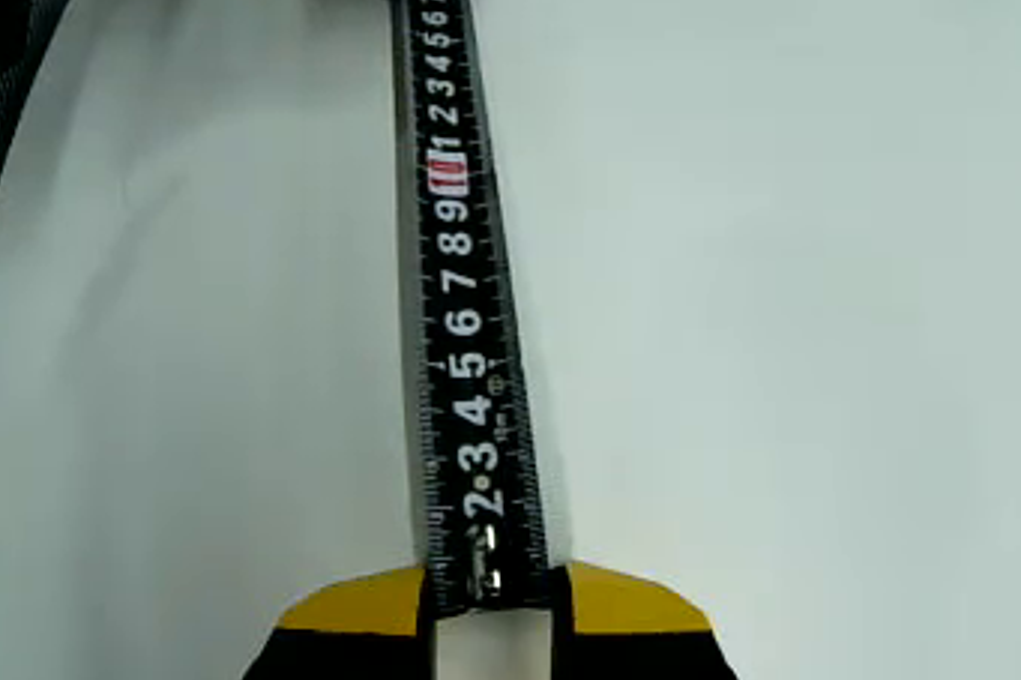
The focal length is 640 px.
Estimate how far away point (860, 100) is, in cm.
17.0
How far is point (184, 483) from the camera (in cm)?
13.3
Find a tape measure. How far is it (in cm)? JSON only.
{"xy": [483, 552], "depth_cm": 10.6}
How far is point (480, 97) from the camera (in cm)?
17.1
